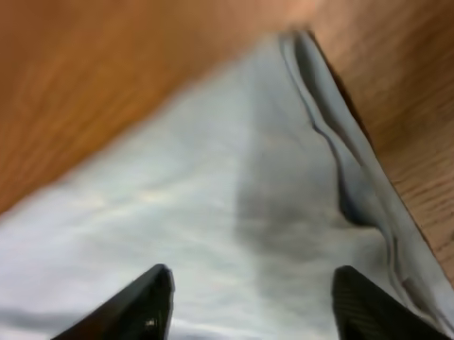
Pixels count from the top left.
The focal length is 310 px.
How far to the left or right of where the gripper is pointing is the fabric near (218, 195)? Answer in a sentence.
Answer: With respect to the gripper tips, the lateral displacement of the fabric near (218, 195) is 16 millimetres left.
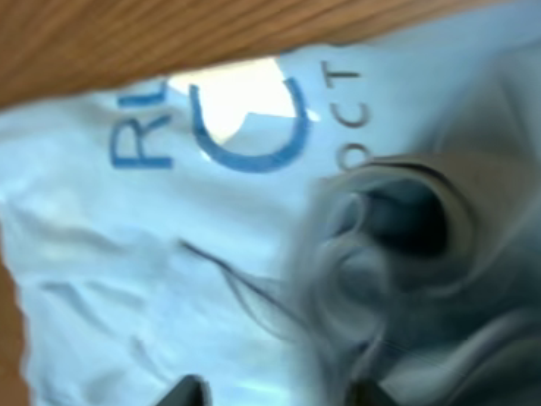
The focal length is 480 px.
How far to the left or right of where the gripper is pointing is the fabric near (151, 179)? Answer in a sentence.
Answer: With respect to the gripper tips, the lateral displacement of the fabric near (151, 179) is 60 millimetres left.
